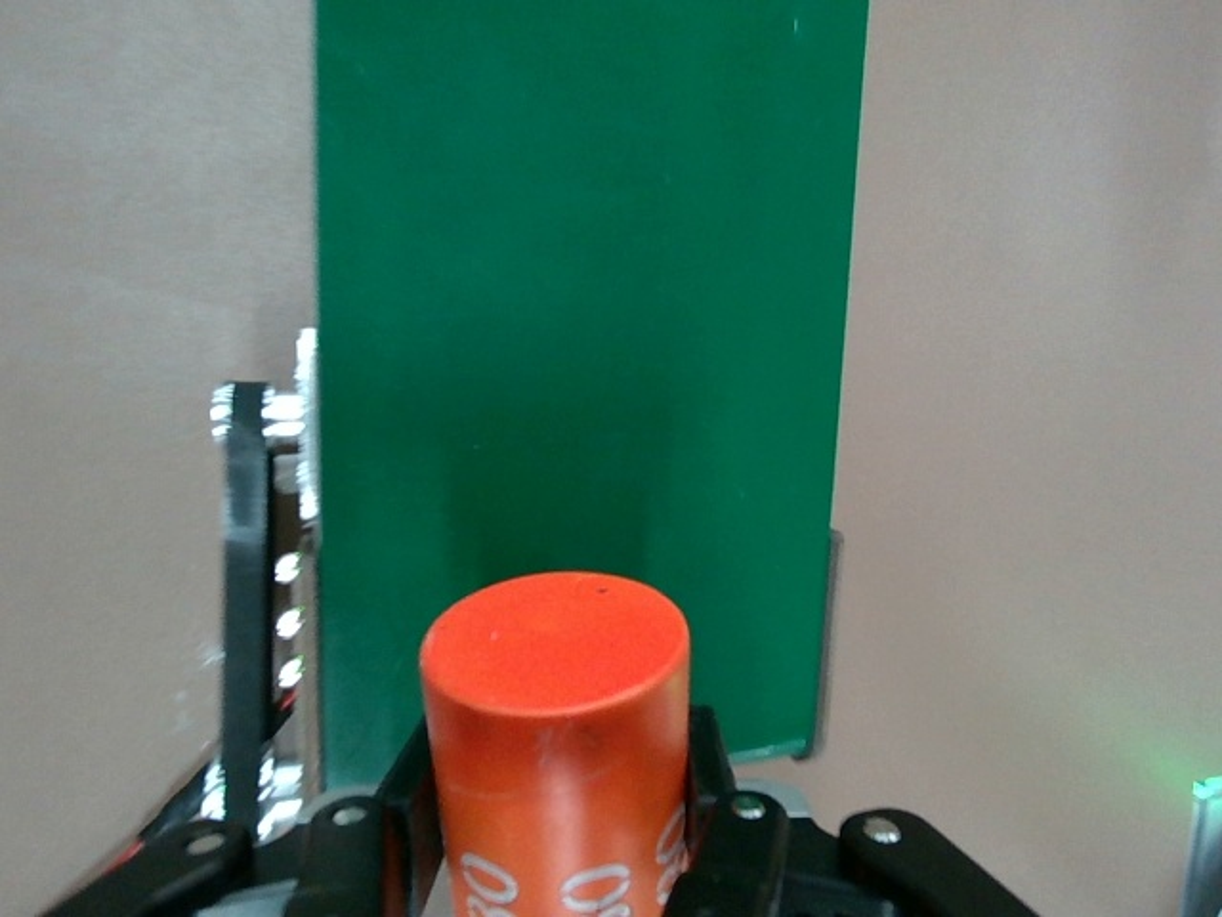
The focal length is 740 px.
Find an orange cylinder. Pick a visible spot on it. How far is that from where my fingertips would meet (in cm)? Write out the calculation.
Where the fingertips would meet: at (570, 746), depth ≈ 16.4 cm
Orange cylinder: at (554, 673), depth ≈ 11.7 cm
Ahead = object depth - fingertip depth = 11.7 - 16.4 = -4.7 cm
Right of the fingertips ≈ 0.0 cm
Down from the fingertips ≈ -3.0 cm
Distance = √(ahead² + right² + down²) = √((-4.7)² + 0.0² + (-3.0)²) = 5.6 cm
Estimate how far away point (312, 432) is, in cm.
18.5
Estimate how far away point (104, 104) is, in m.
0.22
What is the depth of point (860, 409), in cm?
31.6
